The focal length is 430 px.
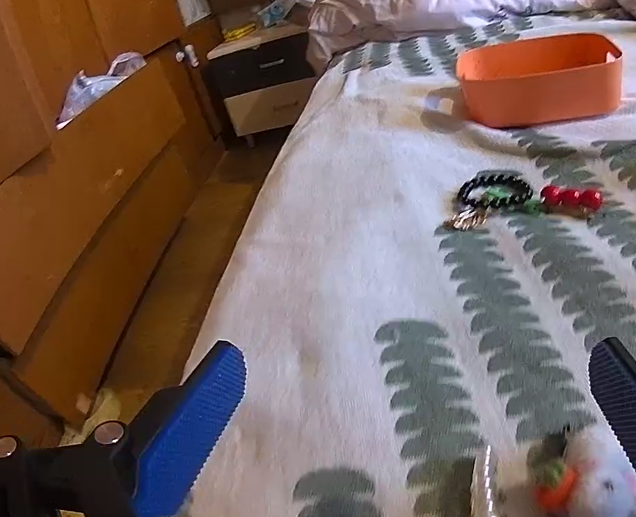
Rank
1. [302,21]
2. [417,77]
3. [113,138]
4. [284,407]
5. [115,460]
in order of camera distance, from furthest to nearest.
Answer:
1. [302,21]
2. [113,138]
3. [417,77]
4. [284,407]
5. [115,460]

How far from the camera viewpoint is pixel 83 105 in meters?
0.844

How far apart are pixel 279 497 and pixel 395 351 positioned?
0.378ft

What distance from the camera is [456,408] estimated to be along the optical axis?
0.723 ft

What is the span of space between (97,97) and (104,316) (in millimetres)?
486

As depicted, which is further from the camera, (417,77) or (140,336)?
(140,336)

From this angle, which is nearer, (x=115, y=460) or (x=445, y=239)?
(x=115, y=460)

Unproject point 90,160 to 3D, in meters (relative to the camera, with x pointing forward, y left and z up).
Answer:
(0.802, 0.489, 0.189)

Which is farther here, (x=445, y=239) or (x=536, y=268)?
(x=445, y=239)

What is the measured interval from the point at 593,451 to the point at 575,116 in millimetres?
384

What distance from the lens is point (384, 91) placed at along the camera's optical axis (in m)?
0.593

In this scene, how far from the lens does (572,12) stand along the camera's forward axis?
729 mm

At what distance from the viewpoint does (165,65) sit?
1.322m

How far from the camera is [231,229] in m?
1.282

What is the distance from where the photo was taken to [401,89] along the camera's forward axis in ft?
1.894

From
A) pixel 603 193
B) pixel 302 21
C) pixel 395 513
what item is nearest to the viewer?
pixel 395 513

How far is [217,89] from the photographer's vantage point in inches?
61.60

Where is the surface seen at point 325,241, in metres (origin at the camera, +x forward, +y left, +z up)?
(0.370, -0.006, 0.015)

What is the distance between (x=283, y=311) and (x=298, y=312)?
0.048 feet

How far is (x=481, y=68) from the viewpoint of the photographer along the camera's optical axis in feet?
1.656

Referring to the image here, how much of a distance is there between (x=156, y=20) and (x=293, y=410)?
1.415 m

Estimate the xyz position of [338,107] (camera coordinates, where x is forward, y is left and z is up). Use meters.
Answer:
(0.620, -0.026, 0.226)

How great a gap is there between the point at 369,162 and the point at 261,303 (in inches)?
7.78
